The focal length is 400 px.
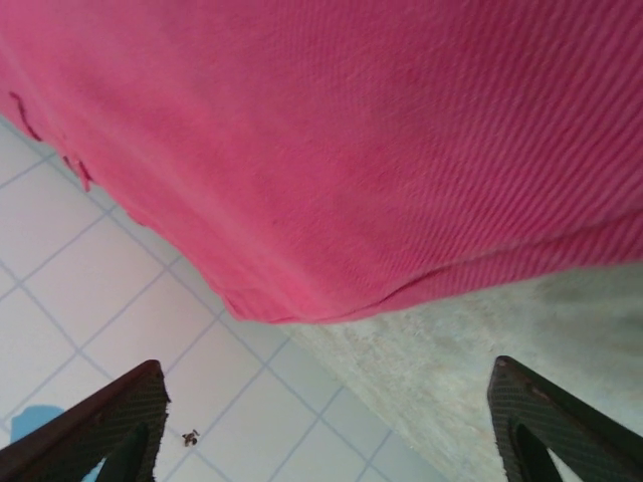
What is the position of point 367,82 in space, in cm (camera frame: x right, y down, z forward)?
(0.8, -2.9, 7.0)

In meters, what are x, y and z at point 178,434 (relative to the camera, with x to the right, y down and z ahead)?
(-0.126, 0.168, 0.345)

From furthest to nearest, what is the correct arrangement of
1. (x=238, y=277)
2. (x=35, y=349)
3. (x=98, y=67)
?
1. (x=35, y=349)
2. (x=238, y=277)
3. (x=98, y=67)

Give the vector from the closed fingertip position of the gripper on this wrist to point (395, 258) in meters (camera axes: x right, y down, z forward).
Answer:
(0.017, -0.029, 0.003)

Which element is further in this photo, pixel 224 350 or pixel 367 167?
pixel 224 350

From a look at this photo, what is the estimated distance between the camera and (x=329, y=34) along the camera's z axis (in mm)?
68

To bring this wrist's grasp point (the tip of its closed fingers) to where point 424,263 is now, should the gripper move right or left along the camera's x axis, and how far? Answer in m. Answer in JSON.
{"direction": "right", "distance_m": 0.023}

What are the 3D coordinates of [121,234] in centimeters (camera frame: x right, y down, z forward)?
(-19.9, -1.0, 39.0)

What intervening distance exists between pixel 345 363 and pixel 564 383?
169 mm

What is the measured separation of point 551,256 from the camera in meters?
0.066

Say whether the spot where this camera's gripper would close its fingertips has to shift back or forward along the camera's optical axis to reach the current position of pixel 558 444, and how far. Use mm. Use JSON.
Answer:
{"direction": "back", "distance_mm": 29}

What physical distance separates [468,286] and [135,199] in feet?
0.712

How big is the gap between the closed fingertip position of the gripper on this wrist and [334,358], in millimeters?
186

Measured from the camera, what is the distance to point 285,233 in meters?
0.131

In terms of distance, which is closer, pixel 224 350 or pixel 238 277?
pixel 238 277

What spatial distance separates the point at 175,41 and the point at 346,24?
60 mm

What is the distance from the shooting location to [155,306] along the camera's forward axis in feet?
1.231

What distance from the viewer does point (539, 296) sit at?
8.5 cm

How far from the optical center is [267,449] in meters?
0.356

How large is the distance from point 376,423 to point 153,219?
0.925ft

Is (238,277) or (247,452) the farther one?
(247,452)

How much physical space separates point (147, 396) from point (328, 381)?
0.321 metres

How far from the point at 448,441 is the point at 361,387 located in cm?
7.2

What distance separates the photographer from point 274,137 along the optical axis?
106mm

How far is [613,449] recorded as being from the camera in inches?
2.19

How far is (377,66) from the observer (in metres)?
0.066

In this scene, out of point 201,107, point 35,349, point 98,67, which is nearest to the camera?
point 201,107
